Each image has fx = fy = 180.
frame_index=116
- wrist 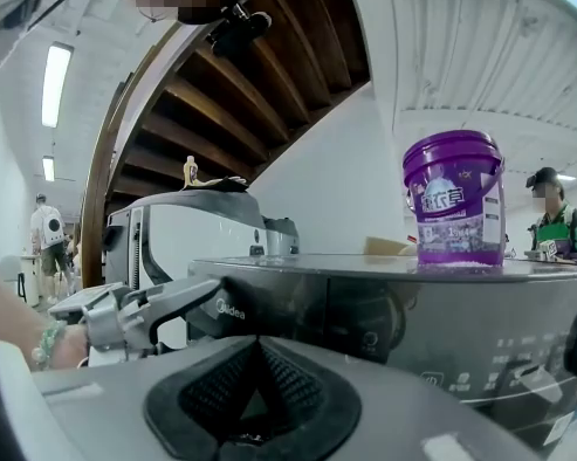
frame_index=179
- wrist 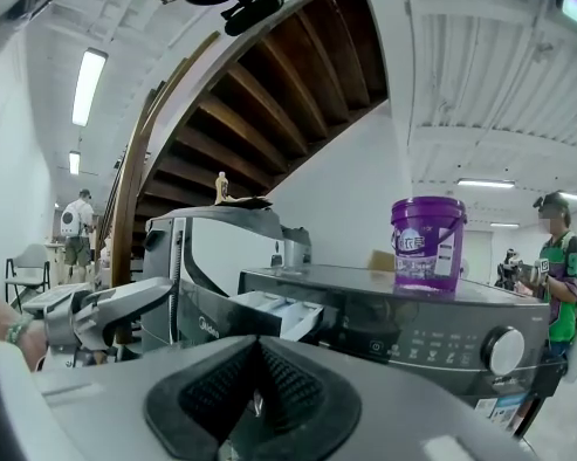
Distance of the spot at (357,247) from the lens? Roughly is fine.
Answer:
The spot at (357,247) sits about 1.7 meters away.
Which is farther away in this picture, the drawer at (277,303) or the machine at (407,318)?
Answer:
It would be the drawer.
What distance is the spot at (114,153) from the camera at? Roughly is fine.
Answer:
It's roughly 2.2 meters from the lens.
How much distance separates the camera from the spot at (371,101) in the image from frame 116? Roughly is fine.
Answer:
About 1.5 meters from the camera.
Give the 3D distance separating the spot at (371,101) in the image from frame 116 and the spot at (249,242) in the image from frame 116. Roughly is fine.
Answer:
Somewhere around 1.9 meters.
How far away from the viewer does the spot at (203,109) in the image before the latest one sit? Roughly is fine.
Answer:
Around 1.0 meters.
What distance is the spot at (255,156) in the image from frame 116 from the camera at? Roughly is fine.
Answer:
1.7 meters or so.
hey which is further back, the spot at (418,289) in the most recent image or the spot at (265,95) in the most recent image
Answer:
The spot at (265,95) in the most recent image is further away.
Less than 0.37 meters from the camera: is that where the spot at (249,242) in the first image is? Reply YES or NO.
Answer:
NO
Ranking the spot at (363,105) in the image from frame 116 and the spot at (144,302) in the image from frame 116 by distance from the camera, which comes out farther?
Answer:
That's the spot at (363,105) in the image from frame 116.
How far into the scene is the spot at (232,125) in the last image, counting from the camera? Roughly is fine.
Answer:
It's about 1.2 meters away.
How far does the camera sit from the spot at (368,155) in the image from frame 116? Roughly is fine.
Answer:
1.6 meters from the camera.
